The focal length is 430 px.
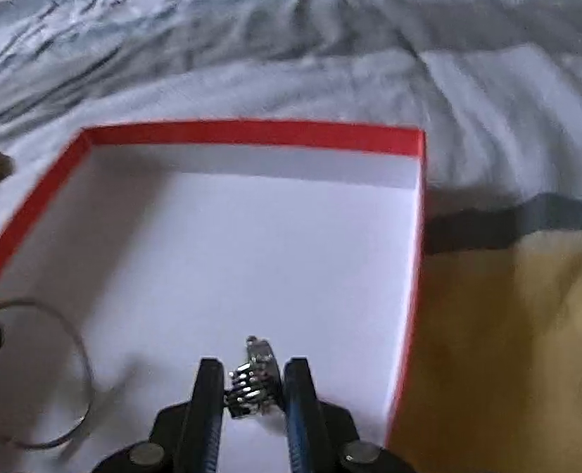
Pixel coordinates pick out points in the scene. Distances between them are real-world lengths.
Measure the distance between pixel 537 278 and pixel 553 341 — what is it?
30 mm

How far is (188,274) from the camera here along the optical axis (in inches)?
8.06

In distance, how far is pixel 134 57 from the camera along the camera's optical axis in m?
0.408

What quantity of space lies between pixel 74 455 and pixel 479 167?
0.245 meters

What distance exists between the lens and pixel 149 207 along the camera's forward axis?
0.240 meters

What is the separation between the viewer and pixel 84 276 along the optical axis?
0.214m

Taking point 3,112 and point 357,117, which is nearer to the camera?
point 357,117

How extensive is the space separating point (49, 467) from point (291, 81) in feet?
0.943

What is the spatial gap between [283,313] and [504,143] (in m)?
0.162

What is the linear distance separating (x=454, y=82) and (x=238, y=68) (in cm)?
17.1

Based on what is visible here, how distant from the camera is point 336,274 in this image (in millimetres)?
192

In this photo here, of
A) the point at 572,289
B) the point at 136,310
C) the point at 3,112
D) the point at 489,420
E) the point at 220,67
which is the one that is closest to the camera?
the point at 489,420

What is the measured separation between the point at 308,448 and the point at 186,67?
35.7 cm

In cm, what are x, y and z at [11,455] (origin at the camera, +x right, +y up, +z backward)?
(-12.9, -10.2, -15.2)

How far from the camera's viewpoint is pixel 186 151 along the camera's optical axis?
24.4 centimetres

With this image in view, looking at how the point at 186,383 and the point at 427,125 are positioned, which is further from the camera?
the point at 427,125

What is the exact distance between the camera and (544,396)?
0.445 feet

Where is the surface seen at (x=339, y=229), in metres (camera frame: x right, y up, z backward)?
(0.023, 0.003, -0.208)

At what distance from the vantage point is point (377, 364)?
0.530 feet

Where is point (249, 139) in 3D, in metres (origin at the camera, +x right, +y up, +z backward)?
(-0.022, 0.052, -0.229)

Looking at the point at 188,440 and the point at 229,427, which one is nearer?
the point at 188,440

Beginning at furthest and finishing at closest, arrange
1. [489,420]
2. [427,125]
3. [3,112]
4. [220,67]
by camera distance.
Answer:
[3,112] → [220,67] → [427,125] → [489,420]

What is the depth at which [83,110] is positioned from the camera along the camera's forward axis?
13.66 inches
